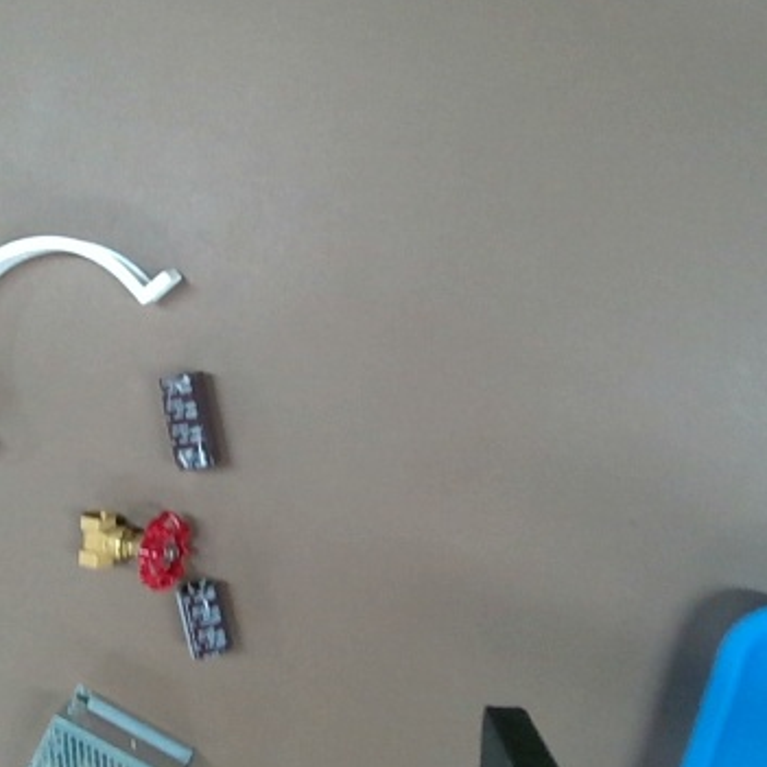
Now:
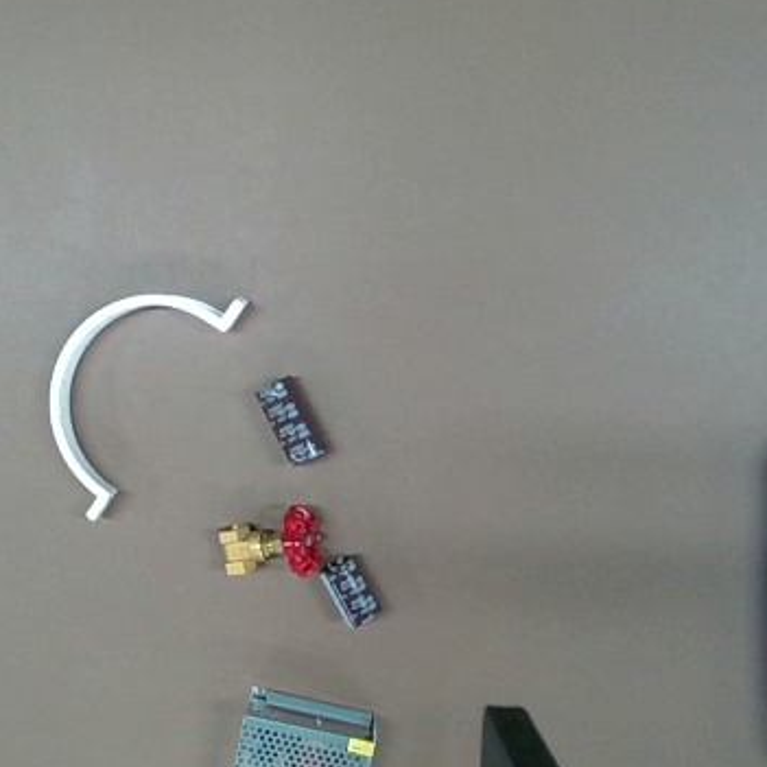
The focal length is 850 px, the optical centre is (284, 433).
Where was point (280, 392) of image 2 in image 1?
[185, 387]
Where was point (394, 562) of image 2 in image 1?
[260, 600]
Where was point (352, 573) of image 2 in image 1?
[210, 601]
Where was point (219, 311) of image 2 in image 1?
[146, 279]
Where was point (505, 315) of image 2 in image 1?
[454, 373]
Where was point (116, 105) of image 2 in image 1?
[98, 20]
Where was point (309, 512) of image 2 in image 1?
[182, 523]
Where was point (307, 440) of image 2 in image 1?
[199, 446]
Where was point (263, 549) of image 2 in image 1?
[122, 548]
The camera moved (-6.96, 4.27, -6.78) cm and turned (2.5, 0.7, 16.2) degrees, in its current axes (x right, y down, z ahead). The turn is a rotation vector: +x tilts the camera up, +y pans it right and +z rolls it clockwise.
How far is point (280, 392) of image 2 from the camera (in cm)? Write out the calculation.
In image 1: (185, 387)
Lens distortion: small
With the camera's turn undone = (185, 387) rotated by (-2.5, -0.7, -16.2) degrees = (171, 455)
Shift in x = 171 - 280 = -109 px
Pixels from centre = 171 - 284 = -113 px
Depth = (focal length * move right - pixels from centre * move ahead) / shift = (850 * (-6.96) - (-113) * (-6.78)) / (-109) = (-5916 - 766.14) / (-109) = -6682.14 / (-109) = 61.3 cm
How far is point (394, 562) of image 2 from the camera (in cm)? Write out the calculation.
In image 1: (260, 600)
Lens distortion: small
With the camera's turn undone = (260, 600) rotated by (-2.5, -0.7, -16.2) degrees = (303, 640)
Shift in x = 303 - 394 = -91 px
Pixels from centre = 303 - 284 = 19 px
Depth = (focal length * move right - pixels from centre * move ahead) / shift = (850 * (-6.96) - 19 * (-6.78)) / (-91) = (-5916 - (-128.82)) / (-91) = -5787.18 / (-91) = 63.6 cm
